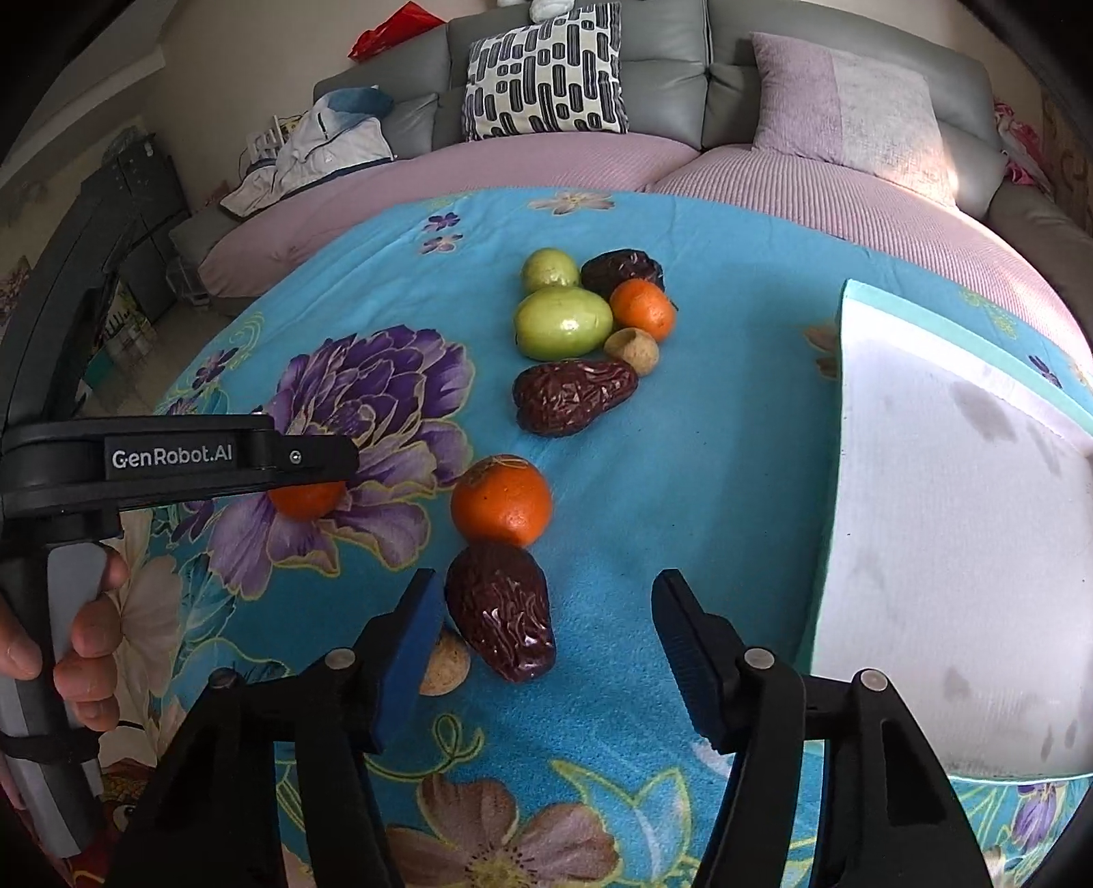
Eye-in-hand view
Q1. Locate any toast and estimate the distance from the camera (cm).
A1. Not in view.

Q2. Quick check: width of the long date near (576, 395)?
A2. 3.0 cm.

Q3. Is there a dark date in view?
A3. Yes.

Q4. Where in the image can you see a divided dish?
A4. Not in the image.

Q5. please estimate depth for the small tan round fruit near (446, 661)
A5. 11.3 cm.

